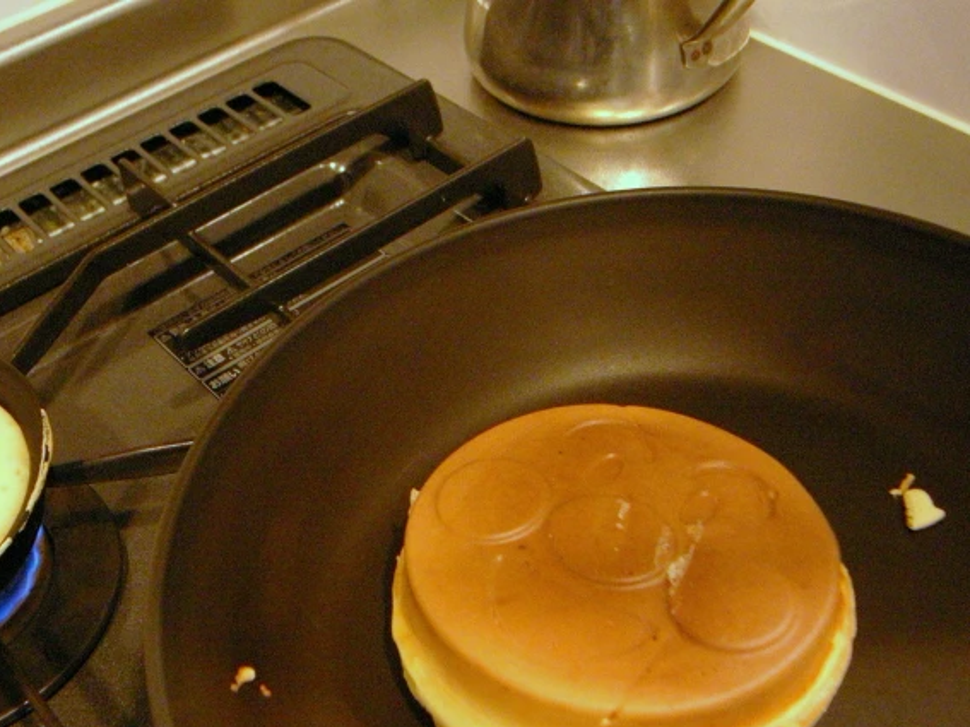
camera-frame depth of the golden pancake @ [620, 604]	46 cm.
